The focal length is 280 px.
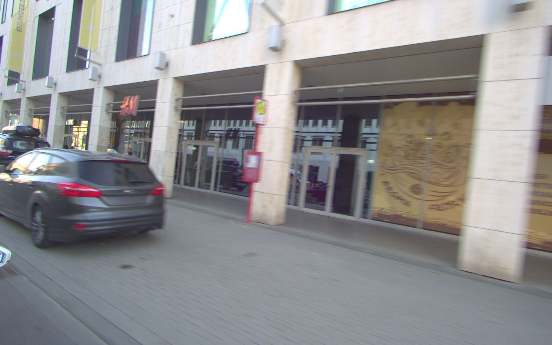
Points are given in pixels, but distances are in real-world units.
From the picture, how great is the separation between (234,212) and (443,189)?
6384mm

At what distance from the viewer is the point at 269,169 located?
7699 mm

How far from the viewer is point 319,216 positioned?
10.3 m

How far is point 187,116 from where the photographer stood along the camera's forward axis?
1754 cm

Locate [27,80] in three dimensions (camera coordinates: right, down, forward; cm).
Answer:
(-1612, -620, 1831)

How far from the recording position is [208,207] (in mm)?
9671

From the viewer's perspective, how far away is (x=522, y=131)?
4.87m

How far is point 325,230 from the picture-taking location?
772cm

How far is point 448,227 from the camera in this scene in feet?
26.9

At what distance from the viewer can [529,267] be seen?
596 centimetres

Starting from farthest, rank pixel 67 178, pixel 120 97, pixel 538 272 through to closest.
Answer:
pixel 120 97 > pixel 538 272 > pixel 67 178

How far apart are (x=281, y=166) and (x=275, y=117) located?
1.27m

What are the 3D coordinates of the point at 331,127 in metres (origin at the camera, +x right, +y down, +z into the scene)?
(6.29, -5.97, 33.14)

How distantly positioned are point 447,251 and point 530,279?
172 centimetres

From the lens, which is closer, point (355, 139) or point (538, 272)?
point (538, 272)

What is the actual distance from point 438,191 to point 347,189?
4.74 metres

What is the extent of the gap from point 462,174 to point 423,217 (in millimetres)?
1585

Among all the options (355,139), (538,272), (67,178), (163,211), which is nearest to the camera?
(67,178)

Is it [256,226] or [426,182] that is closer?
[256,226]

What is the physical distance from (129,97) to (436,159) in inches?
533

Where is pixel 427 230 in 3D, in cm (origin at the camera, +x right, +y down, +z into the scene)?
(449, 145, 851)

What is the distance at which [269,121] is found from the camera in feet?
25.4
